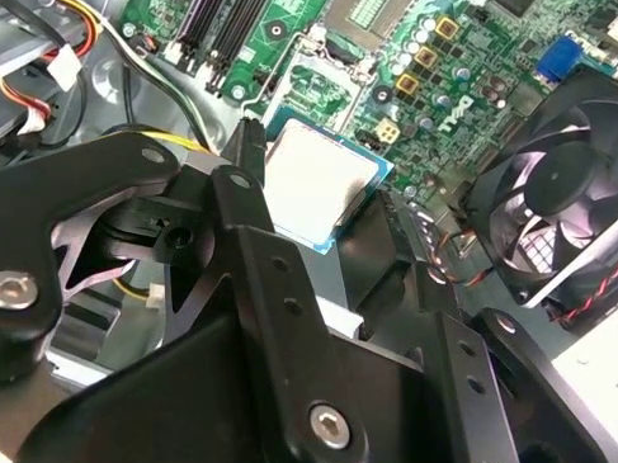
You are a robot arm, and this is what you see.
- From the camera, how far is pixel (603, 454)? (Unit: centimetres) Return JSON.
- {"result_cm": 9.2}
- the depth at pixel (83, 371)? (Unit: centimetres) Return JSON.
- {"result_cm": 21.5}
- Along the viewing direction, how far away is pixel (204, 124)? (Unit: centimetres) Return JSON.
- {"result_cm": 32.3}
